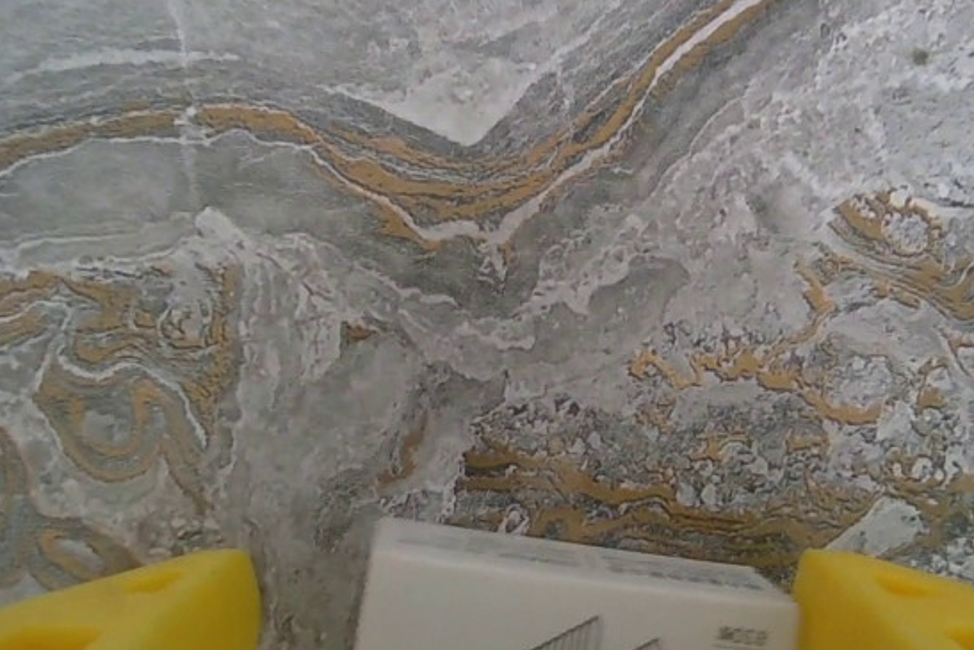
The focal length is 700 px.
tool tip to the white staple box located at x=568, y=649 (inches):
0.4
